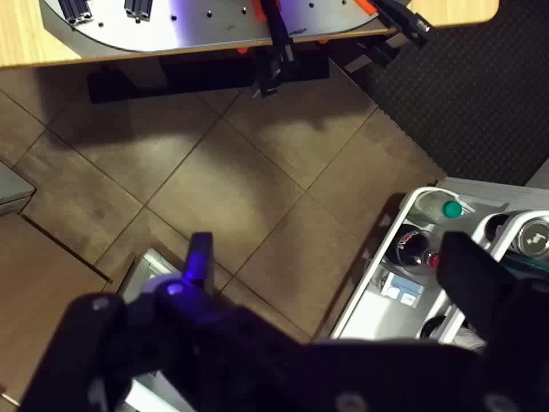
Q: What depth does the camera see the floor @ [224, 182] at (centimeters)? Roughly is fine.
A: Maybe 127 cm.
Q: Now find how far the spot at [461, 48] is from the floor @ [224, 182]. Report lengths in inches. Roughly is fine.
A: Looks like 34 in.
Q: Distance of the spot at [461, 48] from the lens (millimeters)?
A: Close to 1369 mm.
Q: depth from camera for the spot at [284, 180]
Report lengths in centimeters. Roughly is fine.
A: Roughly 131 cm.
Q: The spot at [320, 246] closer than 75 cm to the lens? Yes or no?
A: no
